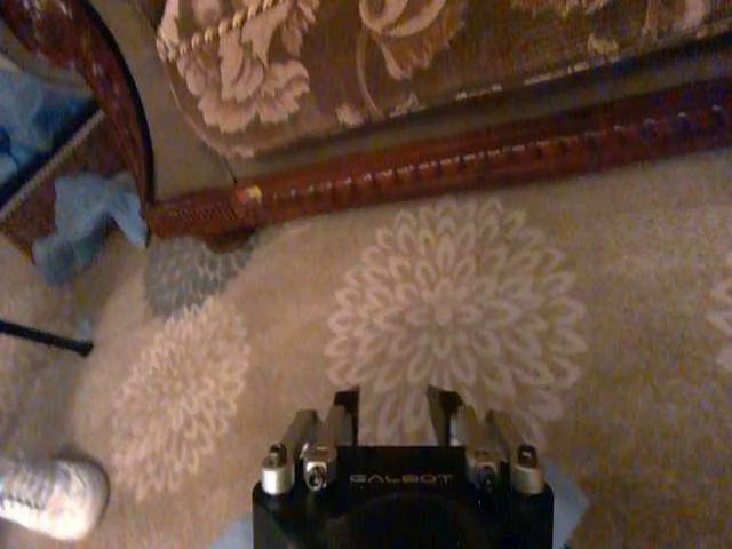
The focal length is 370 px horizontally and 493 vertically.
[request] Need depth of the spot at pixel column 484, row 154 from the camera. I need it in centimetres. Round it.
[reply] Approximately 63 centimetres.
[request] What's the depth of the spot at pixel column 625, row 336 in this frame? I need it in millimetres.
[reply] Approximately 541 millimetres.
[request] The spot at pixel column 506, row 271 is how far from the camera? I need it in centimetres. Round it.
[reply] Approximately 64 centimetres.
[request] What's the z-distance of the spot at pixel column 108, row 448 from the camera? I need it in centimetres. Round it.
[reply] Approximately 75 centimetres.
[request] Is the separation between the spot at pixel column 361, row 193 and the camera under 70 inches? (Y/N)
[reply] Y.
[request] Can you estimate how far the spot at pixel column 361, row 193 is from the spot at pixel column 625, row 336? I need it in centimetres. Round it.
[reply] Approximately 46 centimetres.
